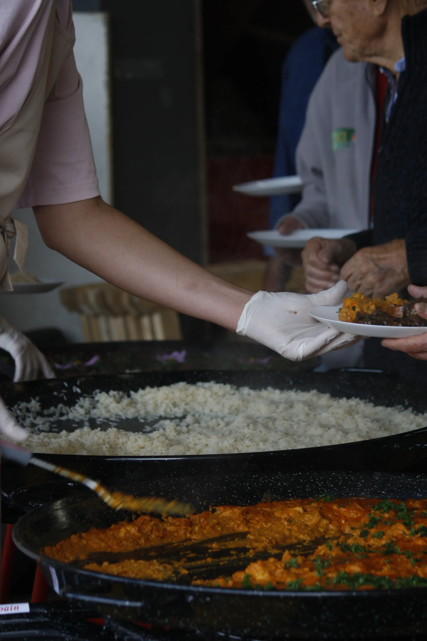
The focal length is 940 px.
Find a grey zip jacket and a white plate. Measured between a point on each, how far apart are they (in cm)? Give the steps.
Grey zip jacket: at (338, 147), depth ≈ 202.8 cm
White plate: at (296, 236), depth ≈ 187.1 cm
Difference across the image ≈ 23.0 cm
Depth difference = 202.8 - 187.1 = 15.7 cm
Distance = √(difference across the image² + depth difference²) = √(23.0² + 15.7²) = 27.8 cm
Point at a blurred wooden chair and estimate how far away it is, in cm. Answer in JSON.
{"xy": [119, 314], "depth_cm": 263.1}
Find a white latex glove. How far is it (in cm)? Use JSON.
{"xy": [294, 323], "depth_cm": 138.5}
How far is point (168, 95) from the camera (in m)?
3.104
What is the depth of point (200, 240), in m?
3.240
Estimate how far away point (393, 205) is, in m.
1.736
